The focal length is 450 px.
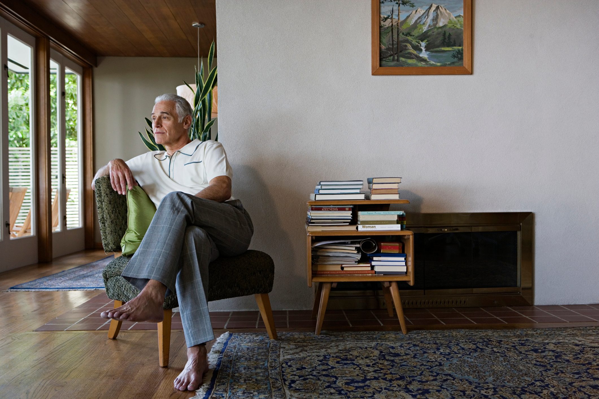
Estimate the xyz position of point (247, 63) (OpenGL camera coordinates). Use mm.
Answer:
(-300, 782, -2592)

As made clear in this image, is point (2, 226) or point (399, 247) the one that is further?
point (2, 226)

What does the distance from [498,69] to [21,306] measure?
3199 mm

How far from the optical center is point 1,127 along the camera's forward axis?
4039 mm

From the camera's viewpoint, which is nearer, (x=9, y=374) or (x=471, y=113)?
(x=9, y=374)

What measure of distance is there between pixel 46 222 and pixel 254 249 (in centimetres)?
310

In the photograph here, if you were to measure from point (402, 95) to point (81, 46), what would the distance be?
4.47m

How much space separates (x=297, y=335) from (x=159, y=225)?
2.89 feet

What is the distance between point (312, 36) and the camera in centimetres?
260

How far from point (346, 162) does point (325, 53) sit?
2.11 ft

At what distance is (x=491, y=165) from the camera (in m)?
2.68

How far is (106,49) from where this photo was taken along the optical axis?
18.6 ft

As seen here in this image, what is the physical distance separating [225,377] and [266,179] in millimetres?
1263

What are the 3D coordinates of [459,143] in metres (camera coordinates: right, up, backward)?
(0.95, 0.33, -2.67)

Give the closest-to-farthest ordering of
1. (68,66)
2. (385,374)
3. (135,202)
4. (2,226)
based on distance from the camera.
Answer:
1. (385,374)
2. (135,202)
3. (2,226)
4. (68,66)

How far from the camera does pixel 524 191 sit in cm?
269

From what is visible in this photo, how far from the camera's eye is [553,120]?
8.82 feet

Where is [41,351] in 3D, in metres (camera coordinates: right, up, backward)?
(-1.09, -0.65, -1.92)

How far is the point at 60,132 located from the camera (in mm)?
5246

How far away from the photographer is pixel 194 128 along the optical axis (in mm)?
3172

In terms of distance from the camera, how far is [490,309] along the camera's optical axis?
8.54 feet

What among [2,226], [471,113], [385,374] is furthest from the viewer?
[2,226]

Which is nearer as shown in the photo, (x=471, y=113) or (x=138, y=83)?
(x=471, y=113)
